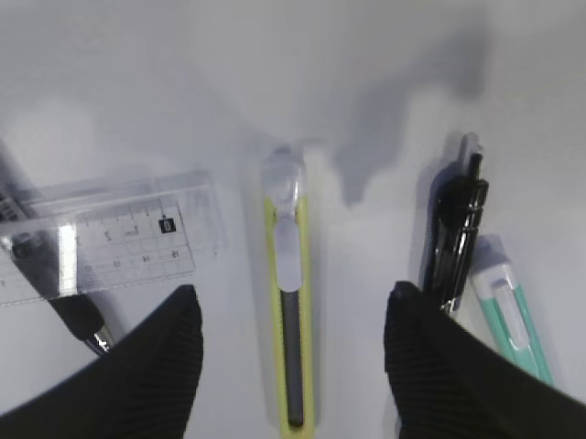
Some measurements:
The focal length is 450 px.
Find the depth of point (163, 296). Give it in millimetres. Answer in JSON. -> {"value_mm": 173}
Which is farther from the spot the photo was taken from, point (557, 377) or point (90, 69)? Answer in JSON. -> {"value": "point (557, 377)"}
Identify the one closer to the camera: point (290, 84) or point (562, 405). Answer in JSON. -> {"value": "point (562, 405)"}
Estimate depth: point (226, 156). Give it in millimetres. Answer in JSON. -> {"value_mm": 153}
Can you tell how far point (276, 287) is from the camera? Give it in millimetres. Answer in JSON. -> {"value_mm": 162}
